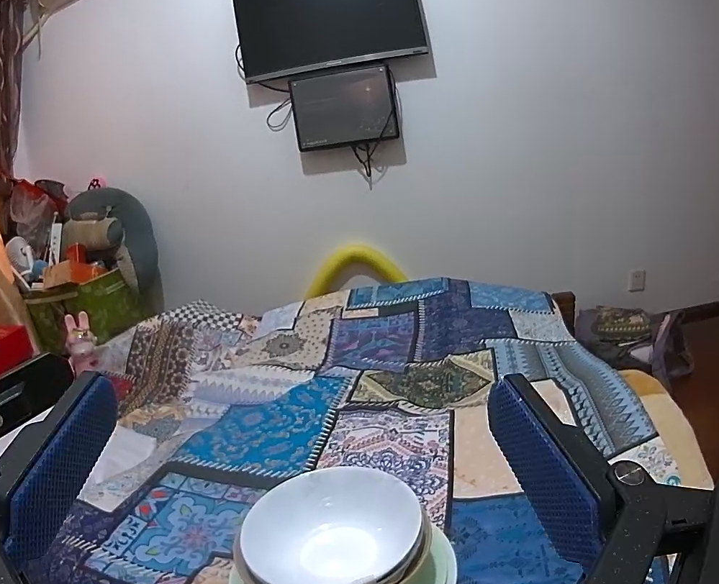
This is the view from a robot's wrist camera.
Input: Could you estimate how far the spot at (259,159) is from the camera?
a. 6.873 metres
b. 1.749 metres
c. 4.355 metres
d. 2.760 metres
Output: b
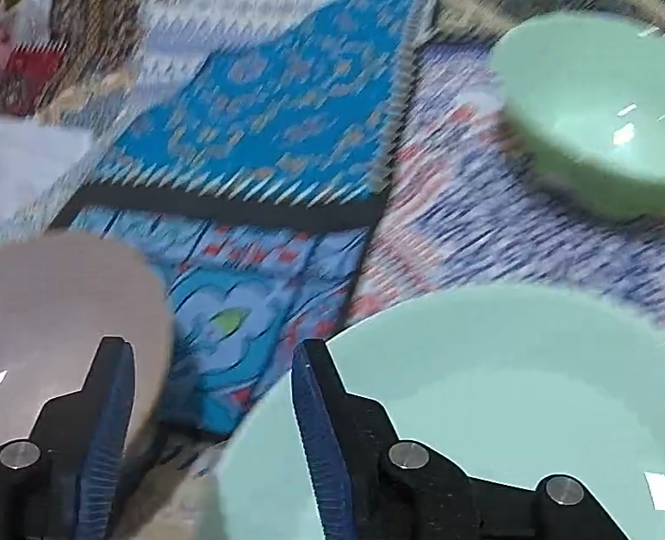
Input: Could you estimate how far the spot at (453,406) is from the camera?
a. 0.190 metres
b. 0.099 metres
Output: a
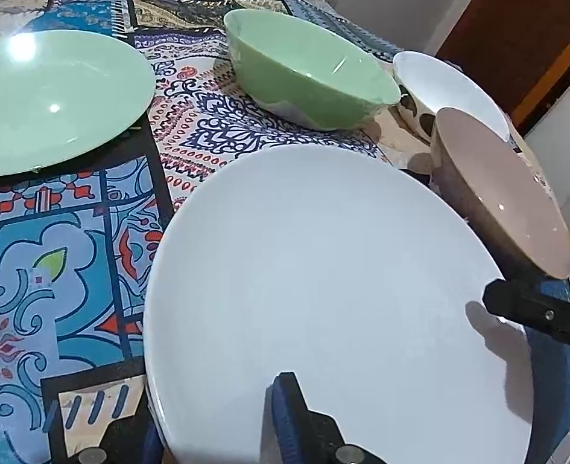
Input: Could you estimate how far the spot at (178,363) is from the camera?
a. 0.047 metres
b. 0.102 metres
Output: b
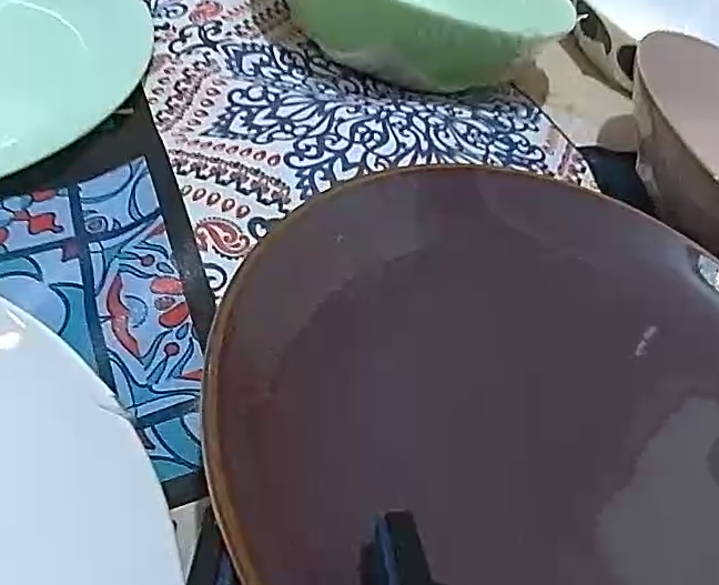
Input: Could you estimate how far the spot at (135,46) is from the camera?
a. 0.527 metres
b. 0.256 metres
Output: b
